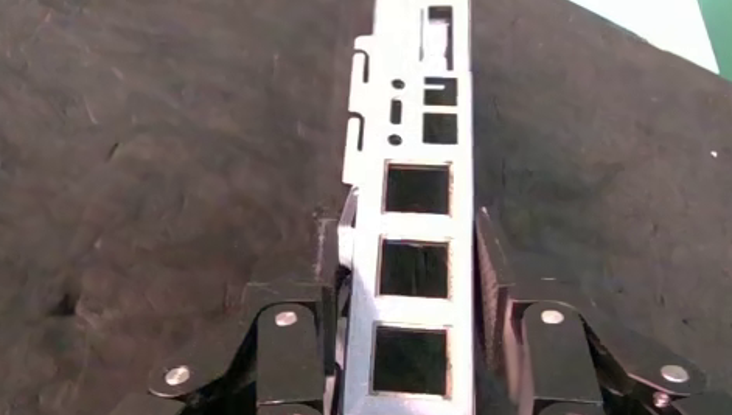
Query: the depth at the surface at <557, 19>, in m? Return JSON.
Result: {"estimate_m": 0.266}
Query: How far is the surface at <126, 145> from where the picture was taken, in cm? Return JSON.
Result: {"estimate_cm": 15.7}
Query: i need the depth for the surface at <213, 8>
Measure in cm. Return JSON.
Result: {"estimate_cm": 18.6}
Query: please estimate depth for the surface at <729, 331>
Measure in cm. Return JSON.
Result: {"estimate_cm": 24.1}
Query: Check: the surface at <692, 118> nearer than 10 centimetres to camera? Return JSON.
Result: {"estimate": false}
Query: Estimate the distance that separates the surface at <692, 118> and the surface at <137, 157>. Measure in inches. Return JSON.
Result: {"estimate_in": 9.0}
